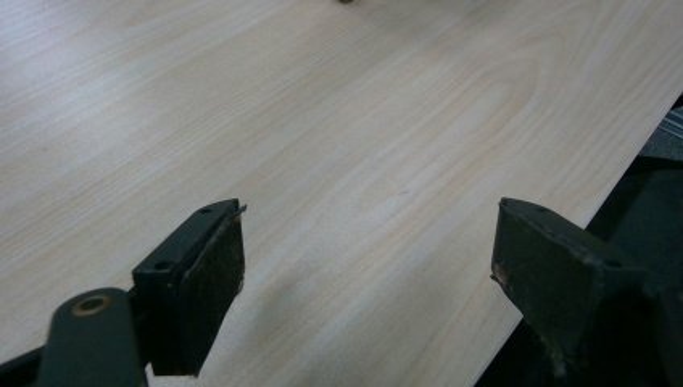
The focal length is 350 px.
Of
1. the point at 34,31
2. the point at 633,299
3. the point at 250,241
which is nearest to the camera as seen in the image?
the point at 633,299

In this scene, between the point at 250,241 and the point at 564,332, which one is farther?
the point at 250,241

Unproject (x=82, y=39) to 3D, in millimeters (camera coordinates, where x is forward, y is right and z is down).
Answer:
(192, -143, -85)

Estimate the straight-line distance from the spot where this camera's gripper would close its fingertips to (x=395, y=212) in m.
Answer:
0.026

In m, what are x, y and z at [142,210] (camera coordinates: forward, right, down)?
(0.137, -0.078, 0.007)

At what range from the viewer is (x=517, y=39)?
0.191 m

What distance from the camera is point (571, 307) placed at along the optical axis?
0.070 meters

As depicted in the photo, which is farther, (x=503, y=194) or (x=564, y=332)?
(x=503, y=194)

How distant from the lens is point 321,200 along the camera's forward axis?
139mm

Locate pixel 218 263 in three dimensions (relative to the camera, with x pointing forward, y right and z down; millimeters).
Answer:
(80, -28, 16)

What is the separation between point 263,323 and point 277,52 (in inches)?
5.42

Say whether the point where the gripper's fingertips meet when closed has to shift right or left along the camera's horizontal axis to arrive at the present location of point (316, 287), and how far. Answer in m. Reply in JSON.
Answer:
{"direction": "left", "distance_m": 0.018}

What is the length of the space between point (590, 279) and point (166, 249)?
0.269 ft

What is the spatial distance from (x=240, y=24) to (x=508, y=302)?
0.193 meters

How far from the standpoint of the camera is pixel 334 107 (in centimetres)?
16.5

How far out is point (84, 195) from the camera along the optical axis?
0.461ft

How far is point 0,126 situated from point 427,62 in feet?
0.675

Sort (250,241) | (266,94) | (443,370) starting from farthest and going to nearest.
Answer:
(266,94) → (250,241) → (443,370)

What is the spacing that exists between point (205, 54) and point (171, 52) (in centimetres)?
1.9

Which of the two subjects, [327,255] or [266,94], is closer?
[327,255]

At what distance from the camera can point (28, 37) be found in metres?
0.193

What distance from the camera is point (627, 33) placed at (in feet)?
0.637

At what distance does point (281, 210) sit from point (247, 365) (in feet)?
0.181

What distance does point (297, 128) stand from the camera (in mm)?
159

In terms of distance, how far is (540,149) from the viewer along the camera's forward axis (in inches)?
6.00

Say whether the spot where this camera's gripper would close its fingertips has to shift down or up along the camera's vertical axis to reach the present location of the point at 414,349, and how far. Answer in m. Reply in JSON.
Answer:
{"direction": "down", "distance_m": 0.042}

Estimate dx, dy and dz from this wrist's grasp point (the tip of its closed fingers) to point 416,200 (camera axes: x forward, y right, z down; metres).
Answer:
(0.026, 0.020, -0.005)
